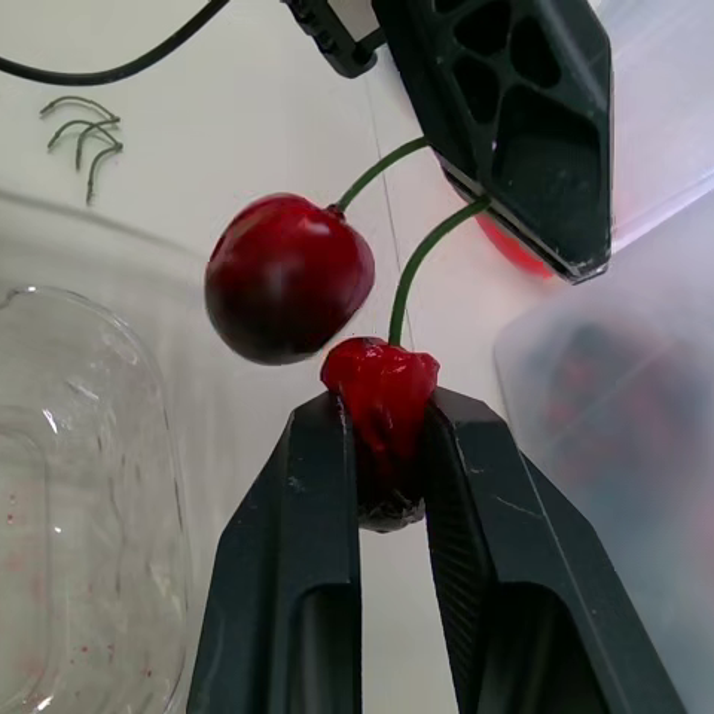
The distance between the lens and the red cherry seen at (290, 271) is 10.3 cm.
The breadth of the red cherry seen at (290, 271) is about 3.4 cm.
